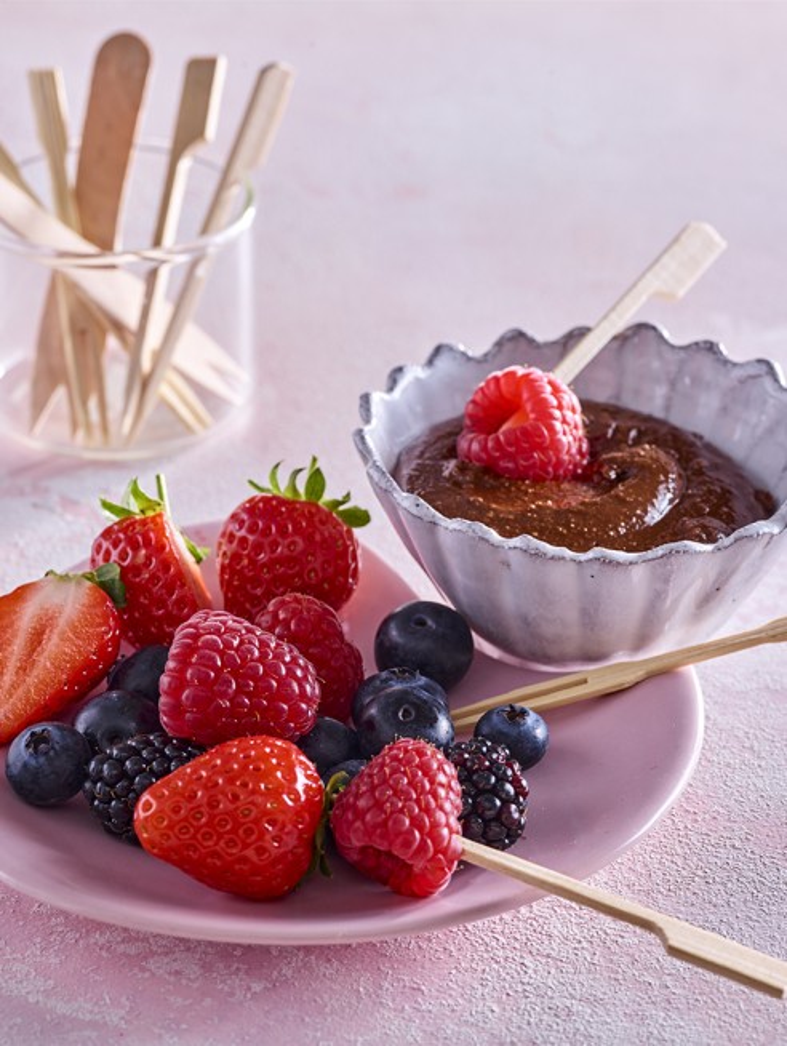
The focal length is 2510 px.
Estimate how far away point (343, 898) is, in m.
0.441
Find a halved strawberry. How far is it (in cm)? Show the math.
Pixel: (151, 565)
Endpoints: (131, 480), (170, 642)
Span in the image = sqrt((170 - 131)**2 + (642 - 480)**2) = 167 px
Physical span ~ 3.3 cm
Depth = focal length * physical span / span in the image = 2510 * 3.3 / 167 = 49.6 cm
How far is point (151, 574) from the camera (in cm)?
49.0
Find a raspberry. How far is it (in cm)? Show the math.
Pixel: (402, 819)
Endpoints: (400, 893), (403, 738)
Span in the image = sqrt((403 - 400)**2 + (893 - 738)**2) = 155 px
Physical span ~ 2.7 cm
Depth = focal length * physical span / span in the image = 2510 * 2.7 / 155 = 43.7 cm
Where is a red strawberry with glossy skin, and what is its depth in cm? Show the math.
Pixel: (237, 818)
Endpoints: (135, 829), (322, 806)
Span in the image = sqrt((322 - 135)**2 + (829 - 806)**2) = 188 px
Physical span ~ 3.3 cm
Depth = focal length * physical span / span in the image = 2510 * 3.3 / 188 = 44.1 cm
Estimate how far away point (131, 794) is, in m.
0.449
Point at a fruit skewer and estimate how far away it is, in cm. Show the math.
Pixel: (648, 285)
Endpoints: (557, 376), (715, 231)
Span in the image = sqrt((715 - 557)**2 + (376 - 231)**2) = 214 px
Physical span ~ 4.8 cm
Depth = focal length * physical span / span in the image = 2510 * 4.8 / 214 = 56.3 cm
